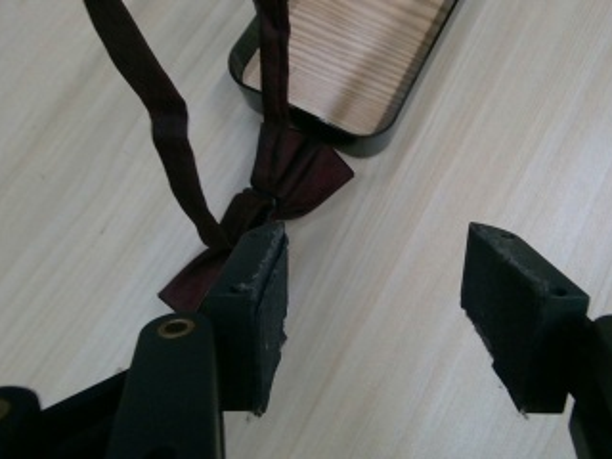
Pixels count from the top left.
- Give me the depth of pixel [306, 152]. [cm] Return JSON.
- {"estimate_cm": 23.4}
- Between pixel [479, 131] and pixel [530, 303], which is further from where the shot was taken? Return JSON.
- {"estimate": "pixel [479, 131]"}
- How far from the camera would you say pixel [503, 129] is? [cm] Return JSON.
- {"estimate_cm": 23.5}
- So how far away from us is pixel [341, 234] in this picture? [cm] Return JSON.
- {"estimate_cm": 23.2}
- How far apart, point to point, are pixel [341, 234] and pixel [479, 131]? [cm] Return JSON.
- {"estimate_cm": 10.2}
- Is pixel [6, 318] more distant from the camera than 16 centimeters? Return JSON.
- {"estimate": true}
